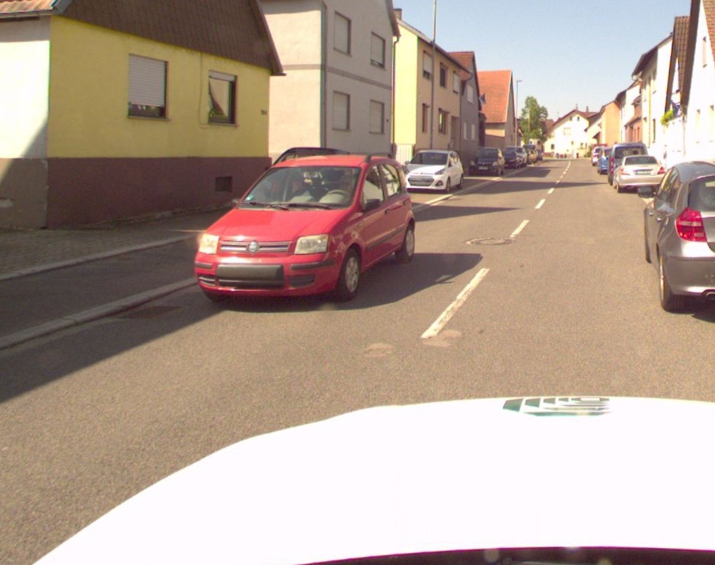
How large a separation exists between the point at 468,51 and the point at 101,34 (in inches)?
1564

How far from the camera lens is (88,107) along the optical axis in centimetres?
1318

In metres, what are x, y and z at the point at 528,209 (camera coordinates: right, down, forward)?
(4.40, -1.73, 16.57)

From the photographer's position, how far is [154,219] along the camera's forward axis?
1405 centimetres

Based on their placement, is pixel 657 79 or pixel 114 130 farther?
pixel 657 79

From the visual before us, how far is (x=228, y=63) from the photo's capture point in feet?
55.6

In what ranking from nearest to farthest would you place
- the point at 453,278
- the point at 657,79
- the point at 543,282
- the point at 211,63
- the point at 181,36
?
1. the point at 543,282
2. the point at 453,278
3. the point at 181,36
4. the point at 211,63
5. the point at 657,79

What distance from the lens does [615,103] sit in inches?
2727

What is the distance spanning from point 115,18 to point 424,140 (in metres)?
23.6

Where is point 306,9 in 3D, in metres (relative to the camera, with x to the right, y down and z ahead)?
(-1.67, -8.78, 21.73)

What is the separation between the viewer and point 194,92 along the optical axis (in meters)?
15.9

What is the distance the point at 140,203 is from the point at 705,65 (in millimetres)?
17004

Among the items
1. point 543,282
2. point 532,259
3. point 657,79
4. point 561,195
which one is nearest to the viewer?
point 543,282

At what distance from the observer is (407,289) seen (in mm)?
7752

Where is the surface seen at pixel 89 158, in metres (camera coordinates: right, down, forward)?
(-4.58, -2.30, 13.43)

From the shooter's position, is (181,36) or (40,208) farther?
(181,36)

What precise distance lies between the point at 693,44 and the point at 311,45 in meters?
13.7

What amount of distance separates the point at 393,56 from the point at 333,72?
7.34m

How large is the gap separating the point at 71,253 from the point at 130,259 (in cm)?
83

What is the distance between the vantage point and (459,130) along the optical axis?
4530cm

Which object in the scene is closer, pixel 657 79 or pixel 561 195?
pixel 561 195

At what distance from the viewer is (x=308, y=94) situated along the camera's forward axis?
22219 millimetres

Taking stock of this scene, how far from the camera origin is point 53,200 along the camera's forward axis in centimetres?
1274
